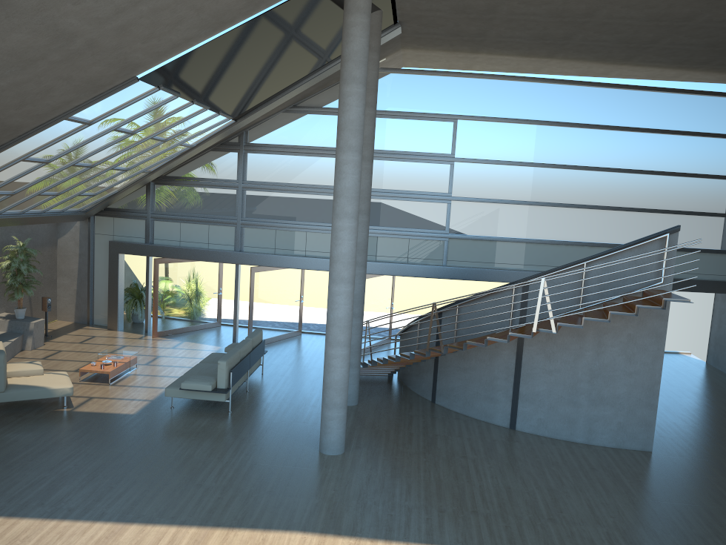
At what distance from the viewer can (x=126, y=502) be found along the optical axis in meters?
7.81

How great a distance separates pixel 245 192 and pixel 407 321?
23.0 feet

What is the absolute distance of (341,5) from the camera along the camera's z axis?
10.1m

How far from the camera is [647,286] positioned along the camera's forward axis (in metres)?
10.2

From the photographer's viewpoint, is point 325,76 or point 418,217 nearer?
point 325,76

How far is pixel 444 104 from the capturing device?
49.8 ft

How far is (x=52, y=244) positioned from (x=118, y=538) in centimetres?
1197

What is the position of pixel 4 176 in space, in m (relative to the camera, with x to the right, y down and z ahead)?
(-5.87, -1.58, 10.74)

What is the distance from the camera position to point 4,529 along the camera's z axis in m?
7.04

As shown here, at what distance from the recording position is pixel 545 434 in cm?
1095

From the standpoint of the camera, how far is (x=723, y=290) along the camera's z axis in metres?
15.9

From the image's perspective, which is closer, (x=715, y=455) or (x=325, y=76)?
(x=715, y=455)

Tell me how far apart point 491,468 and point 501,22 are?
26.1 ft

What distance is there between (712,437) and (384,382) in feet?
19.8

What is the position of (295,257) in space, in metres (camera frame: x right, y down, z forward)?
(-1.58, -0.35, 15.49)

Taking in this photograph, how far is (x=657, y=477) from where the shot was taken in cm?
954

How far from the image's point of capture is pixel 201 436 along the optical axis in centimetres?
1002

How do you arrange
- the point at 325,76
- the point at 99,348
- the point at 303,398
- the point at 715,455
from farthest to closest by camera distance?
the point at 99,348
the point at 325,76
the point at 303,398
the point at 715,455

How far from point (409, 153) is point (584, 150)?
4123 millimetres

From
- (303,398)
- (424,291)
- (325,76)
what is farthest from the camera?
(424,291)

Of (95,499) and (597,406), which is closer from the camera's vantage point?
(95,499)

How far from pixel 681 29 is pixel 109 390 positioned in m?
12.3

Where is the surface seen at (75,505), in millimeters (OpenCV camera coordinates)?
(-3366, 2728, 7665)
